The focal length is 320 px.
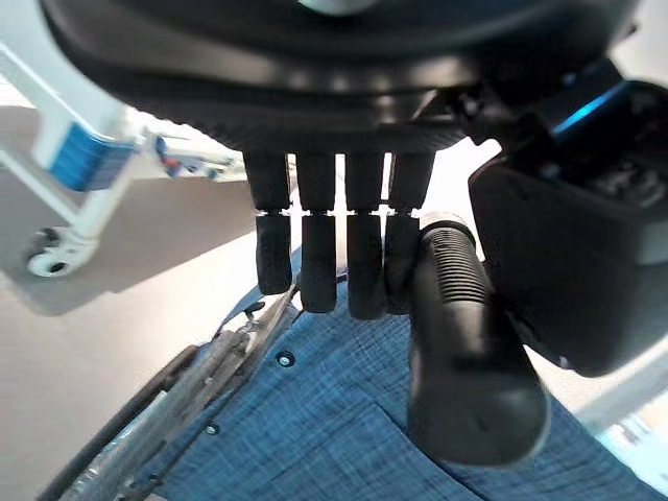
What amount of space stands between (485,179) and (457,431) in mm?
53

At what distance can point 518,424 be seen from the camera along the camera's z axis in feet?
0.204

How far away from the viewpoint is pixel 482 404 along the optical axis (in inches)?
2.50

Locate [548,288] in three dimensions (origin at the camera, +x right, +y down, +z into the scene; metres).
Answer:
(0.041, 0.005, 0.066)

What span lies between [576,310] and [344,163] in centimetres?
7.0

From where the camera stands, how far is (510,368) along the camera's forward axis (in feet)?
0.211

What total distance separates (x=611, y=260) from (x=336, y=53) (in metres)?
0.056

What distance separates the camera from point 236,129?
6.9 cm

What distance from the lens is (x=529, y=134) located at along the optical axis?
5.7 cm

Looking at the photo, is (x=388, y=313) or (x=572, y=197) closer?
(x=572, y=197)

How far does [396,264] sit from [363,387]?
0.085 m

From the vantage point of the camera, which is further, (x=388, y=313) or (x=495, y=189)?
(x=388, y=313)

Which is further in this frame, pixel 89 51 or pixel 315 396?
pixel 315 396

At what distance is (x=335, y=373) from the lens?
0.159m

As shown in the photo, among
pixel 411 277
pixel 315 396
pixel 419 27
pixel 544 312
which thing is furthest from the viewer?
pixel 315 396

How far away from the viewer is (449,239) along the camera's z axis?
10.6cm

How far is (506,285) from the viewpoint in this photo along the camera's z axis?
2.97 inches

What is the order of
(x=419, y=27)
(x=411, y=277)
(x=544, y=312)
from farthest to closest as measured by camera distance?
(x=411, y=277)
(x=544, y=312)
(x=419, y=27)

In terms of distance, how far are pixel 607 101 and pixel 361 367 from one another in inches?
5.23

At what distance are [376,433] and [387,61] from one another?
0.606ft

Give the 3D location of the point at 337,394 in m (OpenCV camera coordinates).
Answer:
(-0.007, 0.070, 0.168)

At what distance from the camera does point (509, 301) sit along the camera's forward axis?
0.252 ft

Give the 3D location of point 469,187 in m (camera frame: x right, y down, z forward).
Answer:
(0.027, -0.017, 0.071)
